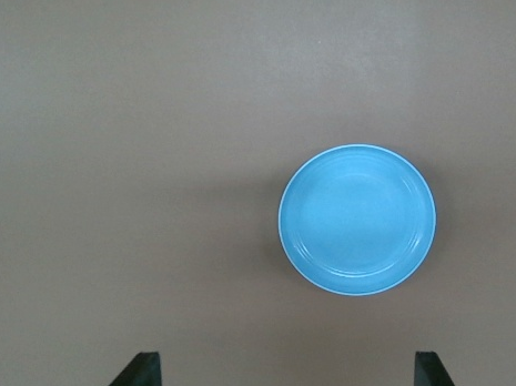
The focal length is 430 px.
How far ahead of your fingertips is the blue plate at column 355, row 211, counting only the way the gripper faces? Roughly is fine.
39cm

Relative to the gripper, how far over to the left or right is the blue plate? Roughly is fine.
right: 6cm

Which way, up or down in the wrist camera picture, should the jaws move so they point straight at the blue plate?
up

